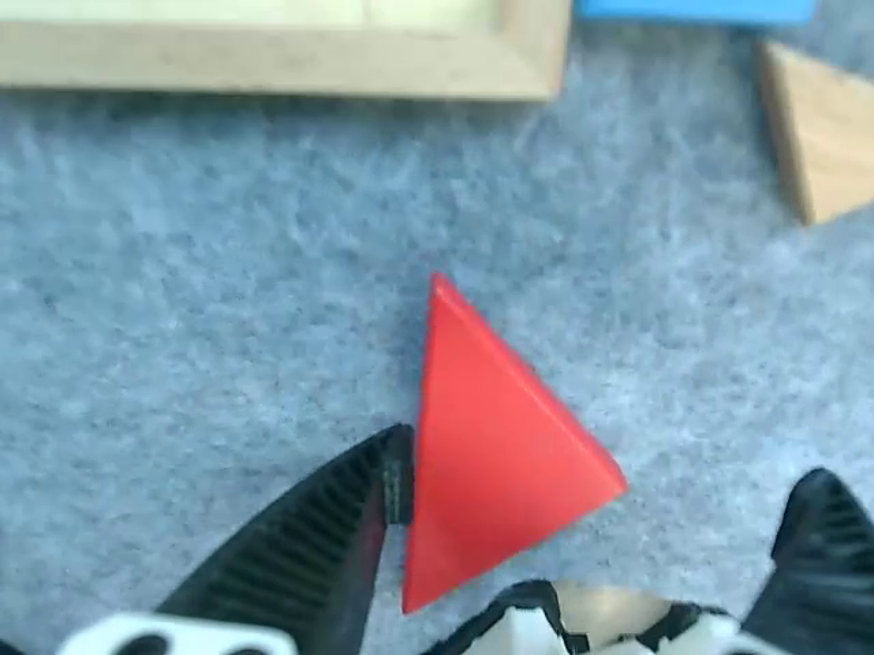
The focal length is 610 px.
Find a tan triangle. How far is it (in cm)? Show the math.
Pixel: (821, 105)
Endpoints: (816, 60), (816, 223)
Span in the image = 223 − 60 = 163 px
Real span ≈ 2.7 cm
Distance from the camera = focal length × real span ÷ span in the image = 610 × 2.7 ÷ 163 = 10.1 cm
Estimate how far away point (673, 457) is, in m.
0.141
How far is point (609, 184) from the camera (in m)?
0.111
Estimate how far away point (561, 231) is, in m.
0.114
